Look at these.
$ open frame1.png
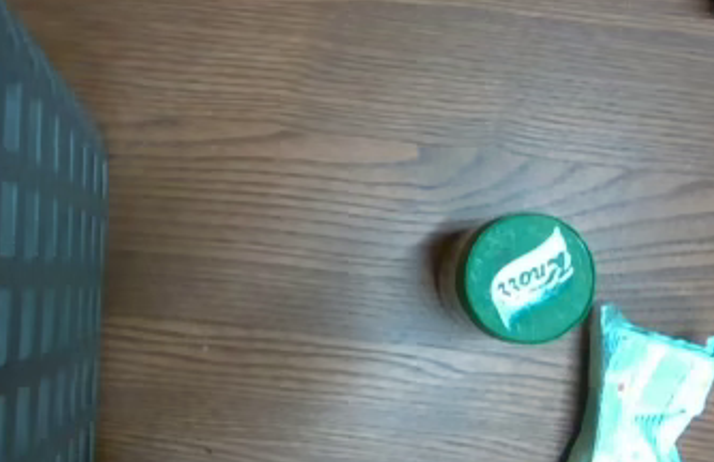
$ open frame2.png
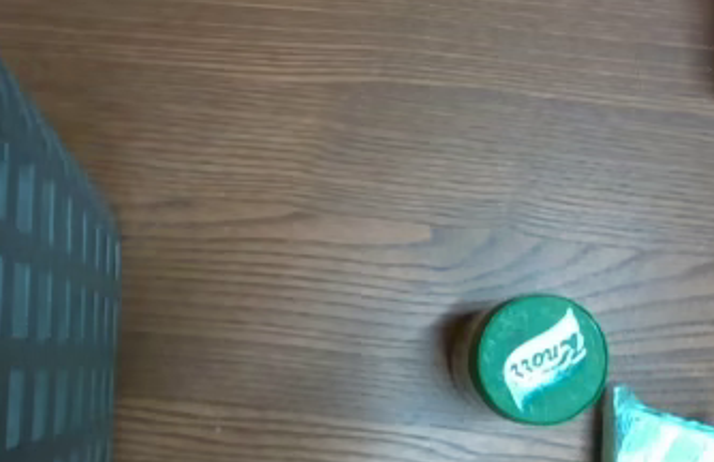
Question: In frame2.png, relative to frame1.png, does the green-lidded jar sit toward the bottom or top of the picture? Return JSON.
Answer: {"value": "bottom"}

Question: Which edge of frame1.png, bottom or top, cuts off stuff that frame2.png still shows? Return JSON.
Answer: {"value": "top"}

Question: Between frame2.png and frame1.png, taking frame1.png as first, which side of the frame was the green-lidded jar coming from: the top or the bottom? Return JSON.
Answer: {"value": "the top"}

